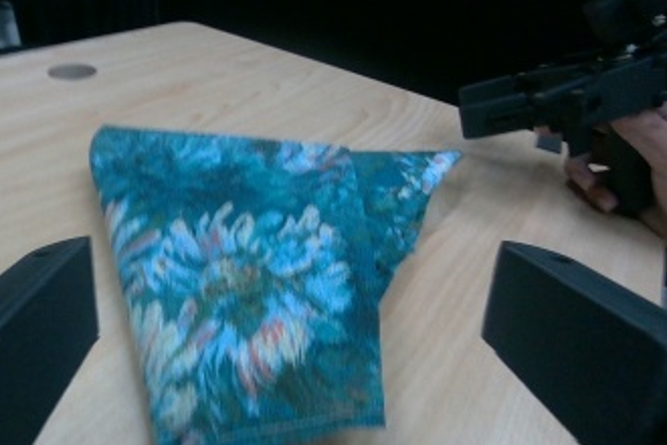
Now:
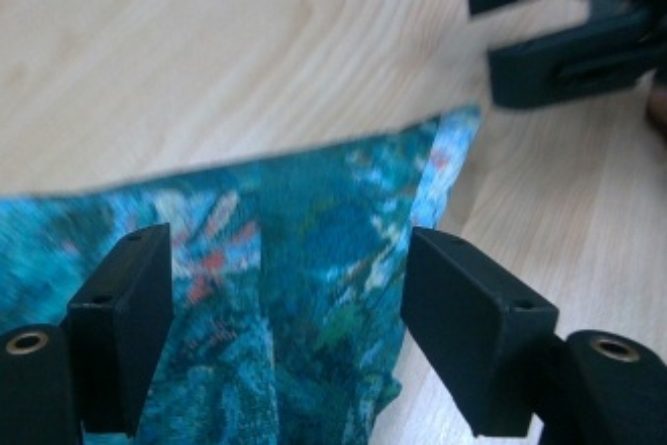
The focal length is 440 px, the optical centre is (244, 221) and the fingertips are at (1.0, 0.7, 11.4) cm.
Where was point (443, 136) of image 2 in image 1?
[441, 154]
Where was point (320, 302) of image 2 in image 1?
[376, 196]
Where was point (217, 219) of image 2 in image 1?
[329, 152]
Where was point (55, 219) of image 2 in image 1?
[253, 143]
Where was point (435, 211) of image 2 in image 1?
[435, 178]
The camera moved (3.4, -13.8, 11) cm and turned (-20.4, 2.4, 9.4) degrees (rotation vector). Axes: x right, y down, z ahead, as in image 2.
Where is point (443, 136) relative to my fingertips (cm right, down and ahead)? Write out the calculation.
In image 1: (441, 154)
Lens distortion: small
Without the rotation = (441, 154) rotated by (20.4, -2.4, -9.4) degrees = (417, -56)
Disparity in y = -56 - 136 = -192 px
Pixels from centre = -56 - 221 = -277 px
Depth = (focal length * move down - pixels from centre * move ahead) / disparity = (440 * (-13.8) - (-277) * 11) / (-192) = (-6072 - (-3047)) / (-192) = -3025 / (-192) = 15.8 cm
Right of the camera = (x - centre x) * depth / focal length = (443 - 244) * 15.8 / 440 = 7.1 cm
Down from the camera = (y - centre y) * depth / focal length = (136 - 221) * 15.8 / 440 = -3.1 cm
From the fingertips = (right, down, depth) - fingertips = (7.1, -3.1, 15.8) - (1.0, 0.7, 11.4) = (6.1, -3.8, 4.4) cm
Is that point where the fingertips would close? no
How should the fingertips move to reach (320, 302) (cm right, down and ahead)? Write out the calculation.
In image 1: (376, 196)
Lens distortion: small
Without the rotation = (376, 196) rotated by (20.4, -2.4, -9.4) degrees = (348, 8)
Disparity in y = 8 - 302 = -294 px
Pixels from centre = 8 - 221 = -213 px
Depth = (focal length * move down - pixels from centre * move ahead) / disparity = (440 * (-13.8) - (-213) * 11) / (-294) = (-6072 - (-2343)) / (-294) = -3729 / (-294) = 12.7 cm
Right of the camera = (x - centre x) * depth / focal length = (320 - 244) * 12.7 / 440 = 2.2 cm
Down from the camera = (y - centre y) * depth / focal length = (302 - 221) * 12.7 / 440 = 2.3 cm
From the fingertips = (right, down, depth) - fingertips = (2.2, 2.3, 12.7) - (1.0, 0.7, 11.4) = (1.2, 1.6, 1.3) cm
Is that point where the fingertips would close? no
